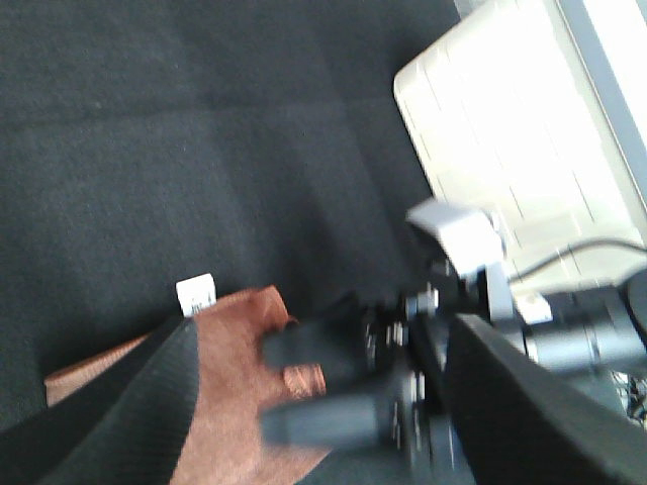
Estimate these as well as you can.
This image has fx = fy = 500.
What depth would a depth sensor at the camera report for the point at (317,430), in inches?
About 9.1 inches
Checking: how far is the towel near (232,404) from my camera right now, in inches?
About 13.1 inches
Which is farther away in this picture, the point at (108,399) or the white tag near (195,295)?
The white tag near (195,295)
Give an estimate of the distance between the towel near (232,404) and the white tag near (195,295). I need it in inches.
About 3.0 inches
